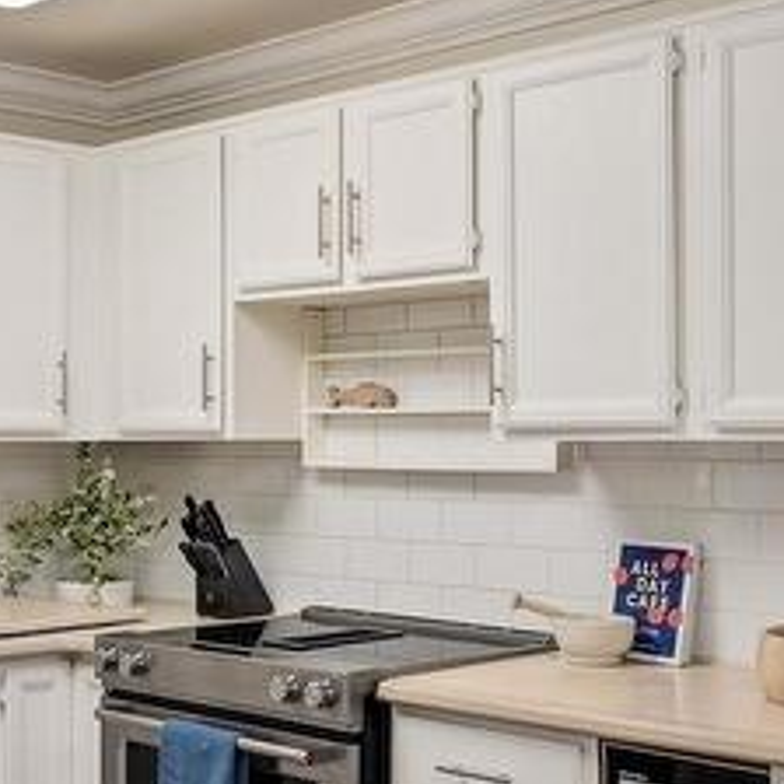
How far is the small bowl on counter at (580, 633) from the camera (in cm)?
320.1
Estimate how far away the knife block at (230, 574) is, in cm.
406.6
